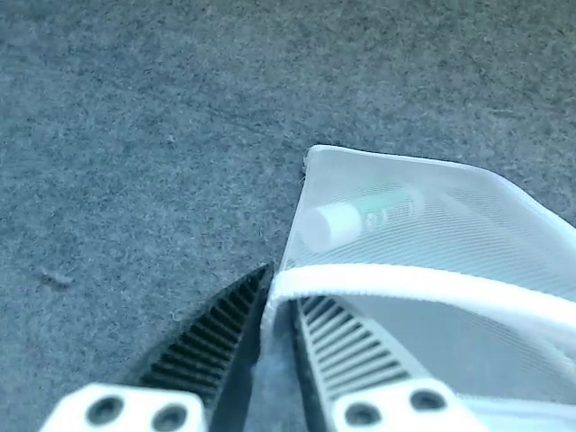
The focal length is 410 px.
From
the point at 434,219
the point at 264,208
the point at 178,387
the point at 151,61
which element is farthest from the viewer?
the point at 151,61

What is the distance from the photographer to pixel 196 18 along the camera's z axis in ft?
1.073

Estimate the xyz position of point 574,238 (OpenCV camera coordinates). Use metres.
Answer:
(0.182, 0.014, 0.259)

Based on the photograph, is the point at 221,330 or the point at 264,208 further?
the point at 264,208

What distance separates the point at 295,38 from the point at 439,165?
0.147 meters

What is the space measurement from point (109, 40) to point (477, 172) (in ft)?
0.989

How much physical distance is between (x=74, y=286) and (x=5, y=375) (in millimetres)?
77

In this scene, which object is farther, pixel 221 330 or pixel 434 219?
pixel 434 219

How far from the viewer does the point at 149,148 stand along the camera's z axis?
0.310 m

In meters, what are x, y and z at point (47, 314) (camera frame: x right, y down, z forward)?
(-0.172, 0.070, 0.292)

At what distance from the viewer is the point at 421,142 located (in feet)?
0.962

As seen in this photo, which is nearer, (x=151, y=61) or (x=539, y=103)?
(x=539, y=103)

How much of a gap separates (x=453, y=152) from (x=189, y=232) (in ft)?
0.648

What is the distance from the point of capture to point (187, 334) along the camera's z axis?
99mm

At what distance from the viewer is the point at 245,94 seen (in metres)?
0.312

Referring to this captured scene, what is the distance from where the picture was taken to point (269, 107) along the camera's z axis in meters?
0.308

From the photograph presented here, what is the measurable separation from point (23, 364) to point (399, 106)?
326mm

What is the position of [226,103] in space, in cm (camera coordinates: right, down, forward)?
(-4.7, -8.7, 31.2)

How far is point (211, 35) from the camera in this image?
32.3 cm

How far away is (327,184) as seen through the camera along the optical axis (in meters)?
0.280

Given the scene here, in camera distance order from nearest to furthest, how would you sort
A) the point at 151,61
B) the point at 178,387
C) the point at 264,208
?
1. the point at 178,387
2. the point at 264,208
3. the point at 151,61

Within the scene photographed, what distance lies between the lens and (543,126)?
0.289m

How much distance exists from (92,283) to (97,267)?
1.2cm
